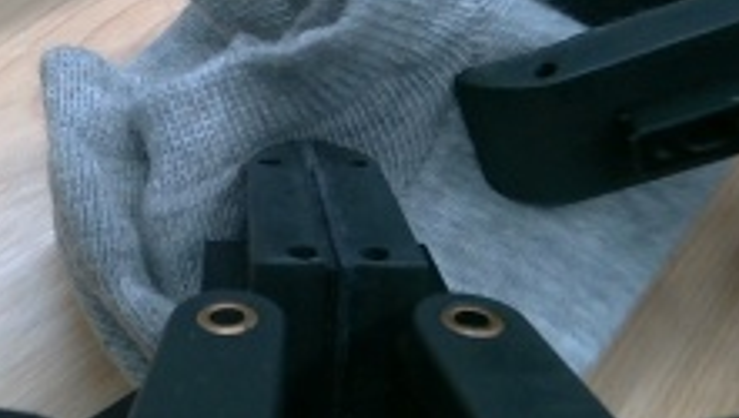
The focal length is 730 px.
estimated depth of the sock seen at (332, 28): 88mm
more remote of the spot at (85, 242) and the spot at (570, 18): the spot at (570, 18)
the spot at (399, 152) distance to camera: 99mm
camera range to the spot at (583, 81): 95mm
